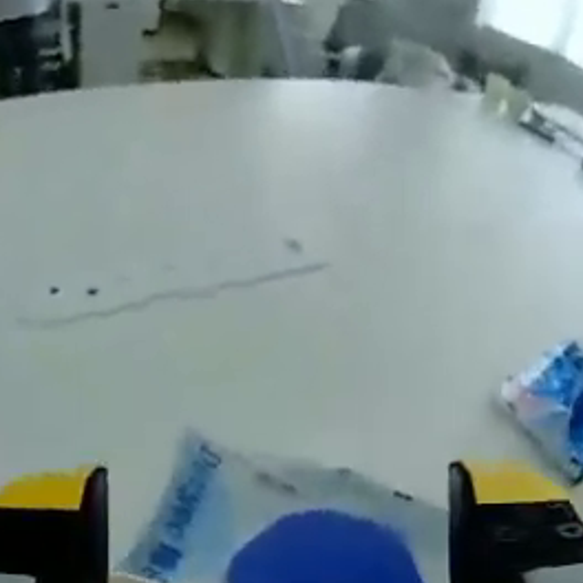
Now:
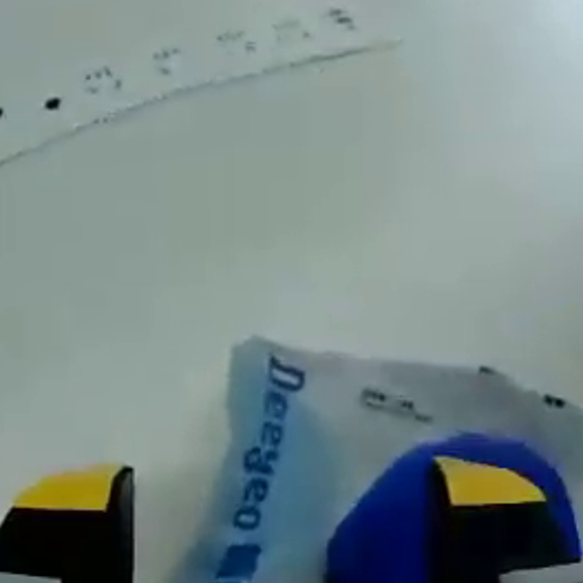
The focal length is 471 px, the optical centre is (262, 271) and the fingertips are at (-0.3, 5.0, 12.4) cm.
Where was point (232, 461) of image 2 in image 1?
[161, 510]
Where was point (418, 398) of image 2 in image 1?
[297, 483]
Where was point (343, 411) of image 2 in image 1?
[243, 485]
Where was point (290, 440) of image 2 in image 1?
[205, 500]
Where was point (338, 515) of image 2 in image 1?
[231, 556]
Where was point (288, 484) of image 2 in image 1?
[199, 530]
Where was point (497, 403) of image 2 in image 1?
[356, 492]
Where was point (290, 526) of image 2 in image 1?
[197, 560]
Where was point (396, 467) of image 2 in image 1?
[275, 524]
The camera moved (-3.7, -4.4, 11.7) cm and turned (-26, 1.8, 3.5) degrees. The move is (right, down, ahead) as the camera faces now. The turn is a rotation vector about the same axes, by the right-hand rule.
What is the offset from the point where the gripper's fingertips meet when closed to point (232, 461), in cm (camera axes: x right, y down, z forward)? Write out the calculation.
Match in image 1: (161, 510)
Lens distortion: too large to triangulate
Depth ≈ 13.3 cm
Right of the camera ≈ -0.9 cm
Down from the camera ≈ 5.7 cm
Offset = (right, down, depth) − fingertips = (-0.9, 5.7, 13.3) − (-0.3, 5.0, 12.4) = (-0.6, 0.7, 0.9) cm
Is that point where the fingertips would close? maybe
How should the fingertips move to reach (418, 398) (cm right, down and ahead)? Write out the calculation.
Match in image 1: (297, 483)
Lens distortion: too large to triangulate
Depth ≈ 16.3 cm
Right of the camera ≈ 5.8 cm
Down from the camera ≈ 4.7 cm
Offset = (right, down, depth) − fingertips = (5.8, 4.7, 16.3) − (-0.3, 5.0, 12.4) = (6.1, -0.3, 3.9) cm
Is that point where the fingertips would close? no
